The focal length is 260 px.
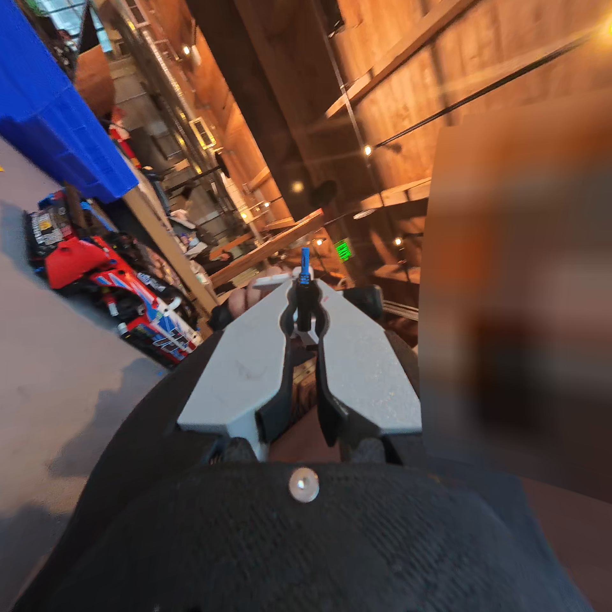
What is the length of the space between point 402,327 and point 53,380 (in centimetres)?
504.0

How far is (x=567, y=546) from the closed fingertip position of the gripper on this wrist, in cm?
24.3

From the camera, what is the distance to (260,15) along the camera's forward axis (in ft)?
11.097

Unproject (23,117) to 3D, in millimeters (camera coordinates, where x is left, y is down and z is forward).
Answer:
(333, -222, 303)

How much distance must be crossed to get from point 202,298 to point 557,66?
9.352ft

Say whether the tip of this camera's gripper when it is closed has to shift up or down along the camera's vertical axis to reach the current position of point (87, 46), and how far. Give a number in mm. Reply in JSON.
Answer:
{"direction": "up", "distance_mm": 670}

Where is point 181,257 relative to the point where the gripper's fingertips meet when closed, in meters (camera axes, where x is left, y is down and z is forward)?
(0.317, -0.109, 0.503)

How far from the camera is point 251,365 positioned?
81mm

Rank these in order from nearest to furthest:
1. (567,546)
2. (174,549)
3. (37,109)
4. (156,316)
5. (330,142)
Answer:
(174,549) < (567,546) < (156,316) < (37,109) < (330,142)

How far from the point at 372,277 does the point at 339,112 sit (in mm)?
2604

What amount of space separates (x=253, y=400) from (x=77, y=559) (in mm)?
40

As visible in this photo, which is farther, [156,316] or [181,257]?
[181,257]

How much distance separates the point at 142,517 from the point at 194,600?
0.052ft

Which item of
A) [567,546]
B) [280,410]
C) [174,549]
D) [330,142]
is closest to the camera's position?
[174,549]

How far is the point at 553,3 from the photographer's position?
1.651 meters

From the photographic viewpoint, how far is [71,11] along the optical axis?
429.0cm

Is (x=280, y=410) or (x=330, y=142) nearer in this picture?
(x=280, y=410)

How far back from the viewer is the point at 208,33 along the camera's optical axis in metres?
3.328

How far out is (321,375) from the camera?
77 millimetres

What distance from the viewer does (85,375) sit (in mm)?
177

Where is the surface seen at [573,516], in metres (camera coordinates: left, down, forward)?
(-0.188, 0.148, 0.180)

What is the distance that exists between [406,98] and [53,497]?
3.649 m

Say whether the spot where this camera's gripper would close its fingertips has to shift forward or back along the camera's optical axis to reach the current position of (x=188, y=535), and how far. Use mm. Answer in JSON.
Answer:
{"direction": "back", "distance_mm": 109}

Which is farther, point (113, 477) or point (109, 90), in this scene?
point (109, 90)

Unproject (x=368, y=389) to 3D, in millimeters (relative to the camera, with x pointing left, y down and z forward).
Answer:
(-18, 24, 73)

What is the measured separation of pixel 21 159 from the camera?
0.323 m

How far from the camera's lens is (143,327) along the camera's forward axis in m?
0.271
